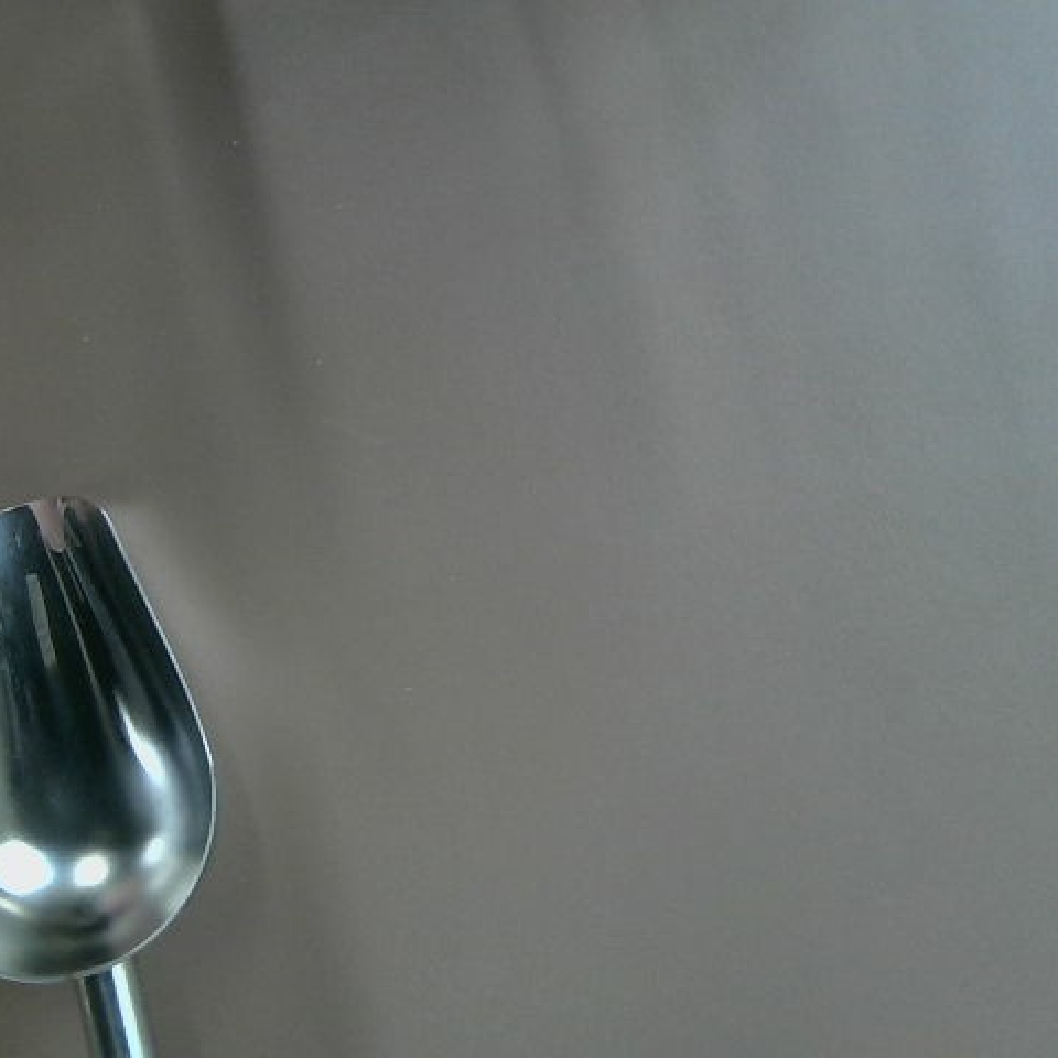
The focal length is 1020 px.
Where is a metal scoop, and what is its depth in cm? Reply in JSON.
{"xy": [56, 783], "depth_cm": 31.9}
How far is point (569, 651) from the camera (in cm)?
34.3
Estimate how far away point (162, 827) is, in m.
0.315
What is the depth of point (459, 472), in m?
0.345
